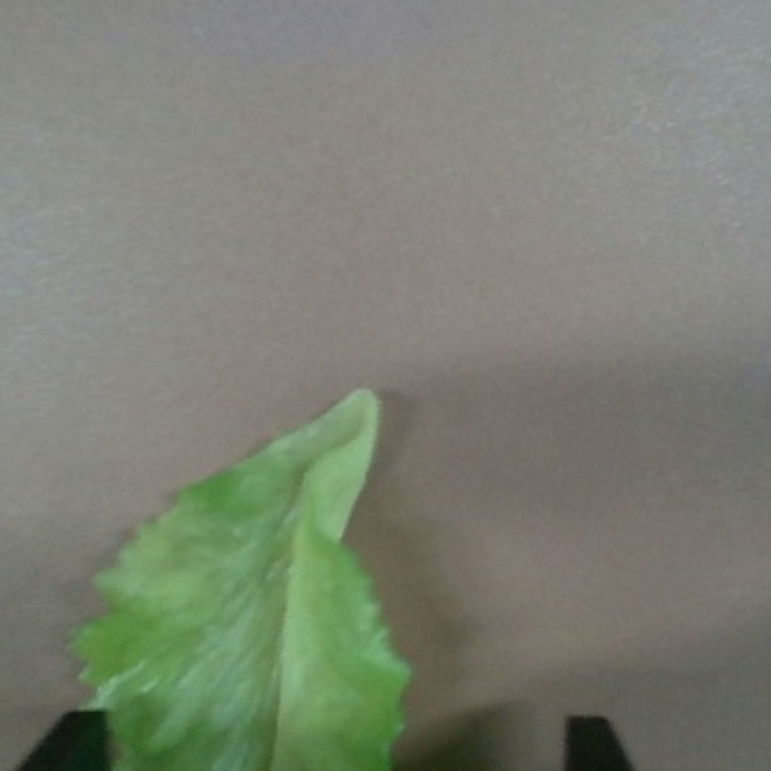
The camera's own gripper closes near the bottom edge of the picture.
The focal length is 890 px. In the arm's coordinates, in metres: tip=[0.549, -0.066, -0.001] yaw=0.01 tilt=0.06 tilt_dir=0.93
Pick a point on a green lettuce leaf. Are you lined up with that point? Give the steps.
Green lettuce leaf: pixel (247, 674)
Going straight down, the gripper lands at: (344, 747)
Offset right in the picture ≈ -0.015 m
Offset up in the picture ≈ 0.020 m
Picture right, in the arm's axes = (cos(yaw), sin(yaw)) = (cos(0.01), sin(0.01)) = (1.000, 0.010)
Picture up, in the arm's axes = (-sin(yaw), cos(yaw)) = (-0.010, 1.000)
Move = offset right × picture right + offset up × picture up = -0.015 × (1.000, 0.010) + 0.020 × (-0.010, 1.000) = (-0.015, 0.020) m
Target = tip + move = (0.549, -0.066) + (-0.015, 0.020) = (0.534, -0.046) m
Distance to move = √((-0.015)² + 0.020²) = 0.025 m
Lined up (within 0.02 m)? 0.025 ≥ 0.02, so no
